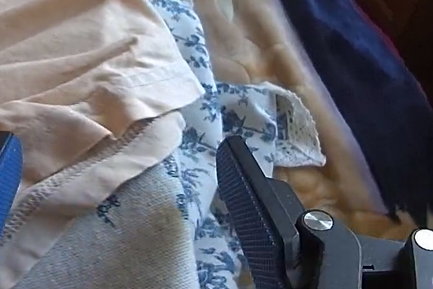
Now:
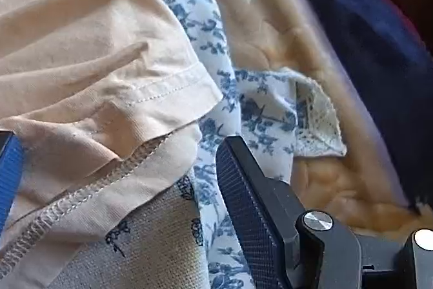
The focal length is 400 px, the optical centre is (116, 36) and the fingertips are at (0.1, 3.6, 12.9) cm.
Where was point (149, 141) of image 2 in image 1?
[138, 121]
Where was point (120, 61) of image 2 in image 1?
[111, 53]
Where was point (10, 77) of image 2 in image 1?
[10, 67]
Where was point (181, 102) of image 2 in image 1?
[167, 91]
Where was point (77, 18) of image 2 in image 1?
[72, 16]
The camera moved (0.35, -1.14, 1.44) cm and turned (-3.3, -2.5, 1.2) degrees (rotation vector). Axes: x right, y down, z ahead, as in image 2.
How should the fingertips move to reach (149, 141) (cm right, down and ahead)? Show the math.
Same point in image 1: (138, 121)
Lens distortion: small
Without the rotation = (138, 121) rotated by (3.3, 2.5, -1.2) degrees = (157, 97)
Shift in y = 97 - 141 = -44 px
Pixels from centre = 97 - 36 = 61 px
Depth = (focal length · move down - pixels from centre · move ahead) / shift = (400 · (-1.14) - 61 · 1.44) / (-44) = (-456 - 87.84) / (-44) = -543.84 / (-44) = 12.4 cm
Right of the camera = (x - centre x) · depth / focal length = (149 - 116) · 12.4 / 400 = 1.0 cm
Down from the camera = (y - centre y) · depth / focal length = (141 - 36) · 12.4 / 400 = 3.3 cm
Offset = (right, down, depth) - fingertips = (1.0, 3.3, 12.4) - (0.1, 3.6, 12.9) = (0.9, -0.3, -0.5) cm
Between the fingers? yes
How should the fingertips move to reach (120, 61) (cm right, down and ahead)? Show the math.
Same point in image 1: (111, 53)
Lens distortion: small
Without the rotation = (111, 53) rotated by (3.3, 2.5, -1.2) degrees = (129, 30)
Shift in y = 30 - 61 = -31 px
Pixels from centre = 30 - 36 = -6 px
Depth = (focal length · move down - pixels from centre · move ahead) / shift = (400 · (-1.14) - (-6) · 1.44) / (-31) = (-456 - (-8.64)) / (-31) = -447.36 / (-31) = 14.4 cm
Right of the camera = (x - centre x) · depth / focal length = (120 - 116) · 14.4 / 400 = 0.1 cm
Down from the camera = (y - centre y) · depth / focal length = (61 - 36) · 14.4 / 400 = 0.9 cm
Offset = (right, down, depth) - fingertips = (0.1, 0.9, 14.4) - (0.1, 3.6, 12.9) = (0.0, -2.7, 1.5) cm
Between the fingers? no
